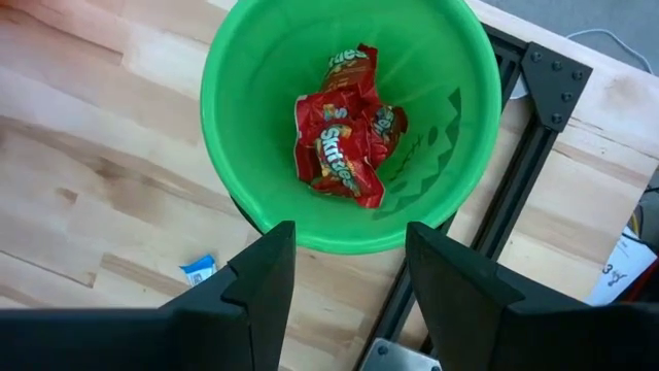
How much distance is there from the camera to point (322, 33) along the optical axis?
247 mm

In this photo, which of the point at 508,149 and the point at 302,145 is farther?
the point at 508,149

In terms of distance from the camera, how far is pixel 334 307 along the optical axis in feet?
1.110

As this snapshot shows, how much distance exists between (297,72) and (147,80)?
155mm

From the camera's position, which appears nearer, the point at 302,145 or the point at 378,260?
the point at 302,145

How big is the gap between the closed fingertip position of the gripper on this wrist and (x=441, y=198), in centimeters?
10.7

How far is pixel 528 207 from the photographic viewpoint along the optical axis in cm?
32.4

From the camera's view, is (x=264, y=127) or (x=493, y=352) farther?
(x=264, y=127)

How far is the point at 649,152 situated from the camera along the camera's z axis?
0.317 meters

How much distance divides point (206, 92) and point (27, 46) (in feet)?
0.873

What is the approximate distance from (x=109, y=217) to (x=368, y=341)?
288 millimetres

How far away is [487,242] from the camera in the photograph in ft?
1.029

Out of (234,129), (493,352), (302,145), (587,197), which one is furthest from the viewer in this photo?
(587,197)

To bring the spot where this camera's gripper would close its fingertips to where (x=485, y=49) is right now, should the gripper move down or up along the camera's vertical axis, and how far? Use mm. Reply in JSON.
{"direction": "up", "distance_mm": 91}

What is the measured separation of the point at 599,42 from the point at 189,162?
1.369 m

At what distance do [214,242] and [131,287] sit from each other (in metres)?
0.100

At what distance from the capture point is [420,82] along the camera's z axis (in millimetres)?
255

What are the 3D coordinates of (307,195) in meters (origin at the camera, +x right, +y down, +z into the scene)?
(-0.015, 0.009, 0.253)

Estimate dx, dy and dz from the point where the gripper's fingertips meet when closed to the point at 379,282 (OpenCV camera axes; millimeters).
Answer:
(41, 81, 226)

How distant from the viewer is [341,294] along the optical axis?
33.7cm

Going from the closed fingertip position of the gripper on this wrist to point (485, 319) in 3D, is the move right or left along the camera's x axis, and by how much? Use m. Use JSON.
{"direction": "right", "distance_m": 0.019}

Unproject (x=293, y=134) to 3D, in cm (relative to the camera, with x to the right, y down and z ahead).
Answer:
(-2.9, -4.2, 29.0)

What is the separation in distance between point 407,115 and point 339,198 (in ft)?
0.320

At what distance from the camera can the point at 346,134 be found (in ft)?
0.814

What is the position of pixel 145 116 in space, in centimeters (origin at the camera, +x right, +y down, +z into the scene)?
(-17.5, -6.3, 32.2)

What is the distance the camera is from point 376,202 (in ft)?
0.785

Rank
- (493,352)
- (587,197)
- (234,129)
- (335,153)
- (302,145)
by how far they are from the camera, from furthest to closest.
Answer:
(587,197) → (302,145) → (335,153) → (234,129) → (493,352)
